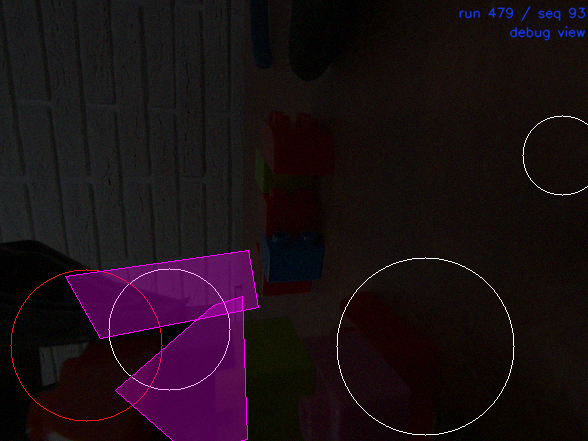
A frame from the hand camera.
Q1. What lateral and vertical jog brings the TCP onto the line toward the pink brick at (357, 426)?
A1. Right: 0.6 cm, up: 1.6 cm.

